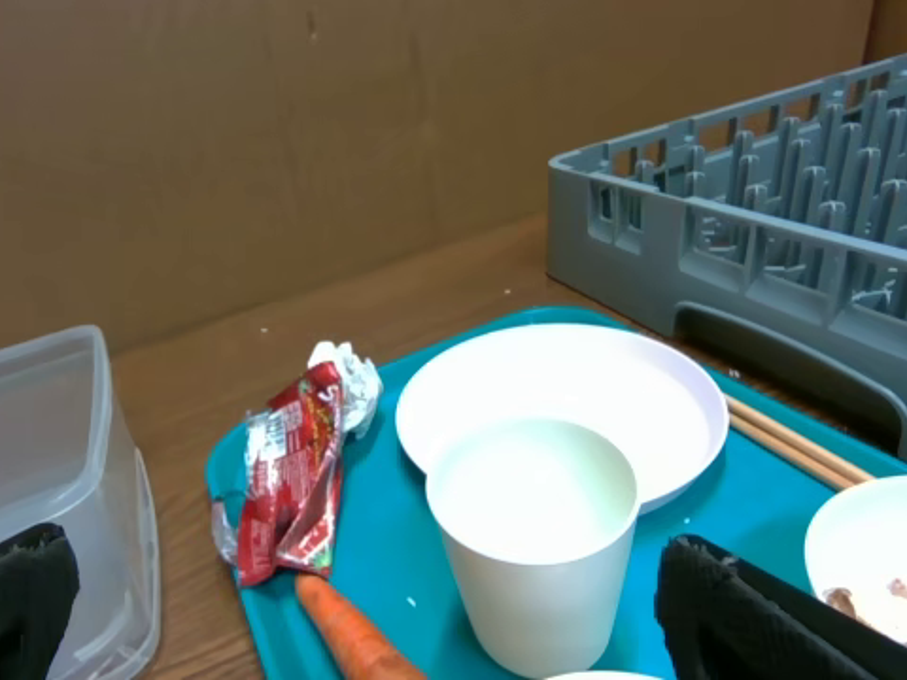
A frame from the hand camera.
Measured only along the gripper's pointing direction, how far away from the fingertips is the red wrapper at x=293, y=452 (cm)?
About 23.1 centimeters.

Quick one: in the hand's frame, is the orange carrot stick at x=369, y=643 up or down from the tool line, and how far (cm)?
Move 15.1 centimeters down.

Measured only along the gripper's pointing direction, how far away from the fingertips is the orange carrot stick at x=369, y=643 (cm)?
About 10.2 centimeters.

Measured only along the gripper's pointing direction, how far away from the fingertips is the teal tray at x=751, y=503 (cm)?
About 16.8 centimeters.

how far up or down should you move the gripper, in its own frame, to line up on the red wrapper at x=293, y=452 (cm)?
Shift 15.0 centimeters down.

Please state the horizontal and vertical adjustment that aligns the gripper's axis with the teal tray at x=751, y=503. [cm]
Shift 19.2 centimeters to the right and 13.5 centimeters down.

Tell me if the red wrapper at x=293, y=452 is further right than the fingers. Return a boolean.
False

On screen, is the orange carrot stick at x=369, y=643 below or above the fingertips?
In the image, the orange carrot stick at x=369, y=643 is below the fingertips.

